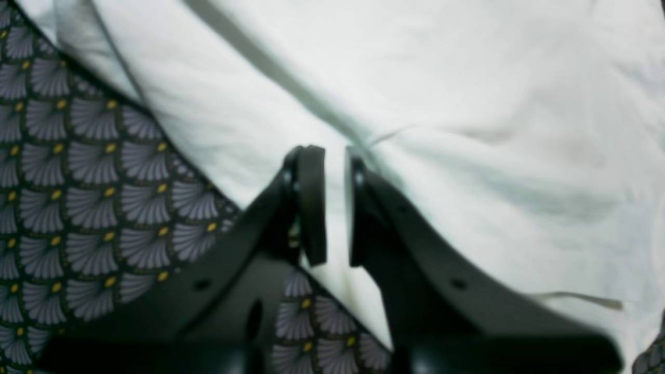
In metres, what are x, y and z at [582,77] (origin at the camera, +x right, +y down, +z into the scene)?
(0.205, -0.091, 0.231)

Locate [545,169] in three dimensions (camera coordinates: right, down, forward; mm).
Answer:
(165, -14, 220)

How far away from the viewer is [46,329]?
0.518 ft

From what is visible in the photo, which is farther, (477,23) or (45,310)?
(477,23)

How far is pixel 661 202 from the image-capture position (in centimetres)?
23.8

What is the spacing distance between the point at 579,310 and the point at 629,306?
5.1 centimetres

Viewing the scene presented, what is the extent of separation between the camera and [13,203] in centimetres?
15.9

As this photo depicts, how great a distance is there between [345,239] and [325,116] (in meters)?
0.084

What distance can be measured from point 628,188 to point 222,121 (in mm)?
322

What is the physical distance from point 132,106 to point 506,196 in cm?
26.3

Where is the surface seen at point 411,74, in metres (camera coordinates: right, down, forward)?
(0.057, -0.083, 0.209)

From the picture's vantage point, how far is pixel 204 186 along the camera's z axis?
0.177 metres

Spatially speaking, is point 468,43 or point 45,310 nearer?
point 45,310

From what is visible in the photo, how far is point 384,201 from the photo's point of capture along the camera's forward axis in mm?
85

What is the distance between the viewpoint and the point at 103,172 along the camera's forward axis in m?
0.168

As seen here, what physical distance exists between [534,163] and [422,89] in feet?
0.344

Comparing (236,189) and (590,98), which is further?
(590,98)

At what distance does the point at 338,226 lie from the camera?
189mm

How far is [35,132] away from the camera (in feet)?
0.539

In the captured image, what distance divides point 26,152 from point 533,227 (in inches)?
13.29

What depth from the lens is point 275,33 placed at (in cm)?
19.2
